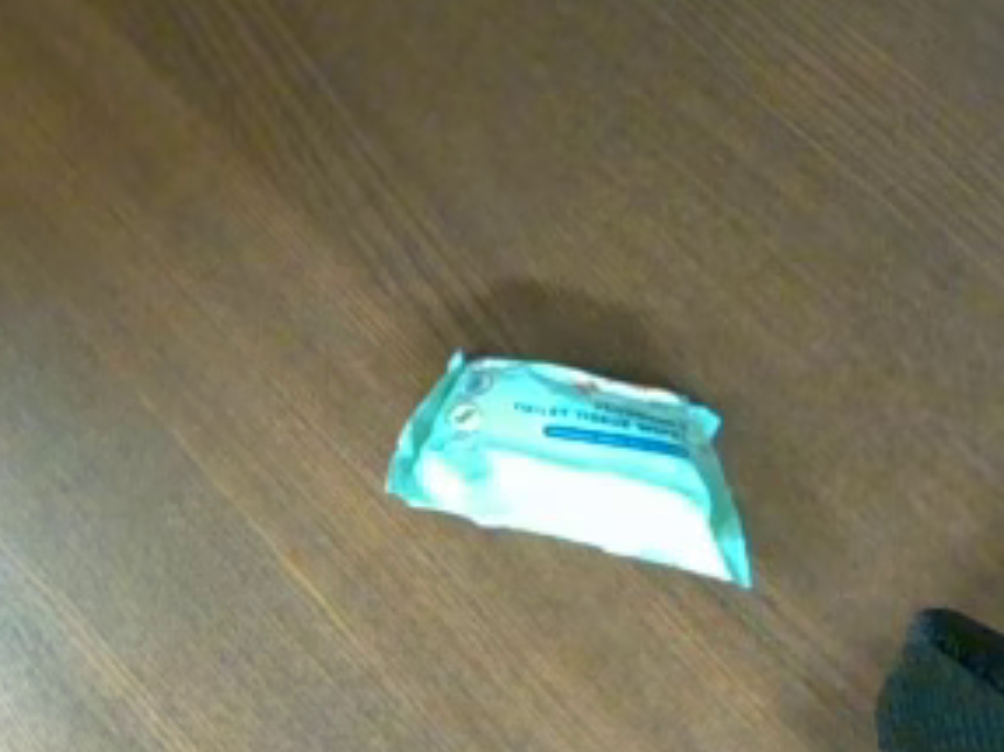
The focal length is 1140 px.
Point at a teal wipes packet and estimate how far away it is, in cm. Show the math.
Position in the image: (561, 452)
Edges: (411, 420), (728, 493)
Size in pixels = √((728 - 411)² + (493 - 420)²) = 325 px
True size ≈ 11.2 cm
Depth = focal length · true size / size in pixels = 1140 · 11.2 / 325 = 39.3 cm
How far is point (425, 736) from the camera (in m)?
0.413
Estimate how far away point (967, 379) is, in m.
0.430
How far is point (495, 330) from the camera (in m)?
0.454
